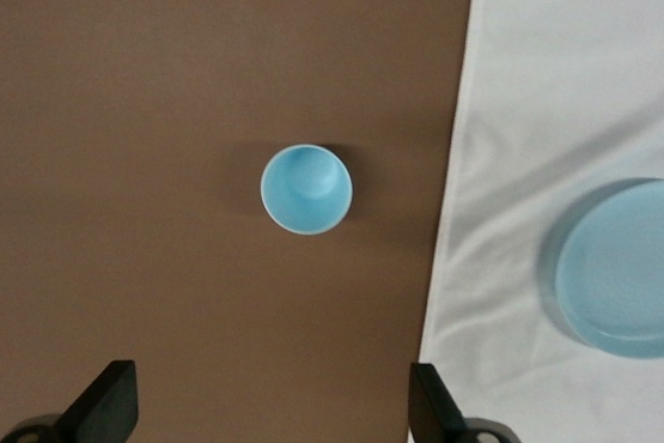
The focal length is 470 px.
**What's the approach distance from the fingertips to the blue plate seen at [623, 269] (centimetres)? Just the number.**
29.4

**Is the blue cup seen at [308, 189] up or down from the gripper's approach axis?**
up

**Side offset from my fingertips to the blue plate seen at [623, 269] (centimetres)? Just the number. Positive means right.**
+33.1

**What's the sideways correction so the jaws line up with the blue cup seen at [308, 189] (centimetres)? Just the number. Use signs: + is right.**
+1.6

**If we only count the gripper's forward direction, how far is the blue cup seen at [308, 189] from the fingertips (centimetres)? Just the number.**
29.4

